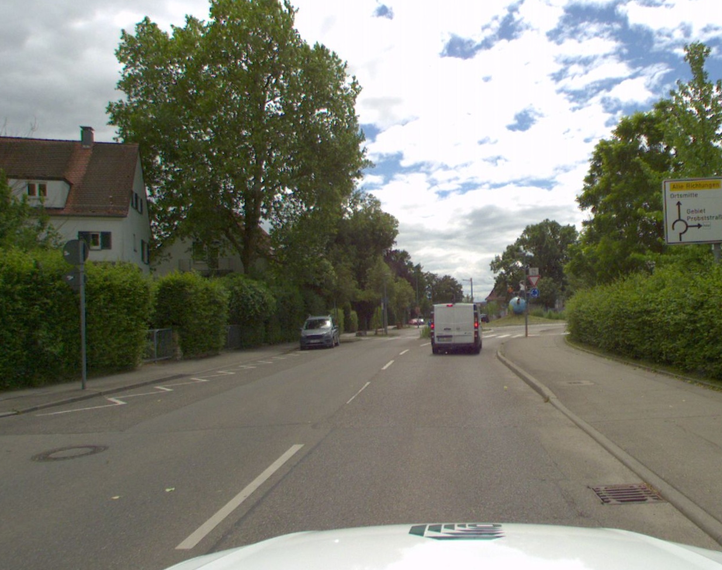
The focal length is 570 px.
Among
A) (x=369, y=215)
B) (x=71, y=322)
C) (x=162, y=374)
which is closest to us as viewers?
(x=71, y=322)

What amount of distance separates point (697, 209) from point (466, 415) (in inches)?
299

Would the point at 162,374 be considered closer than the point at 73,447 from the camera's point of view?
No

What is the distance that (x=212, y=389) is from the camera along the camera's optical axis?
13.5 metres

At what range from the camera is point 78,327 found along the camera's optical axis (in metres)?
16.1

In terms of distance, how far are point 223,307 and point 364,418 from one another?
1776cm

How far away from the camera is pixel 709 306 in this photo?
9937mm

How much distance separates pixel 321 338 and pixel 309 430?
22030mm

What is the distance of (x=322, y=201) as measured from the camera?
141 feet

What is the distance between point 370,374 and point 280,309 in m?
19.6

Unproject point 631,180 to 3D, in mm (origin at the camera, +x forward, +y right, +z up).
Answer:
(19069, 9646, 3679)

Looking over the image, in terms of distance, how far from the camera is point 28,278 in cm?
1445

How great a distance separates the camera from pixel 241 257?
50859 mm

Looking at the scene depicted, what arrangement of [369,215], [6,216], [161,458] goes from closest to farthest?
1. [161,458]
2. [6,216]
3. [369,215]

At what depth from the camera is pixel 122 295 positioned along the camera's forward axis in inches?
696

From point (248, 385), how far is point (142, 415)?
3.89 m

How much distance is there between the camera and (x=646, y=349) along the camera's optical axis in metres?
13.5

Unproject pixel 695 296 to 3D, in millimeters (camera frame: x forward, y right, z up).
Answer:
(10248, 6573, -226)

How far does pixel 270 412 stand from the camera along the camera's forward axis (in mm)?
9361

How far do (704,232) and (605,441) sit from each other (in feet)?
27.6

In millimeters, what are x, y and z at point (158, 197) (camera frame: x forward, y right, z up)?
(43355, -13921, 6043)

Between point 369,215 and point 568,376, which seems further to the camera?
point 369,215
